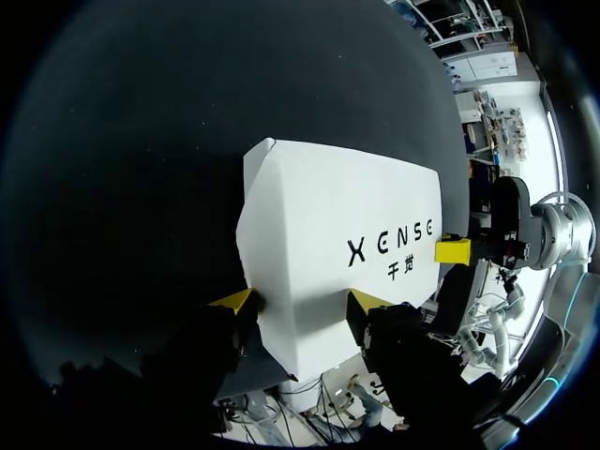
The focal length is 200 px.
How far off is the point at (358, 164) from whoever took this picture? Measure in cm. About 11.8 cm from the camera.
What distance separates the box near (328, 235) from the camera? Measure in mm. Its depth is about 106 mm.
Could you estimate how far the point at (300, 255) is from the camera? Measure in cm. Around 9.7 cm.
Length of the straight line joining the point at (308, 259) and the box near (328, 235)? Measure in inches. roughly 0.7 in
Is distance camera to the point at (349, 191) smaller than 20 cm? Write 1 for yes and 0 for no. 1
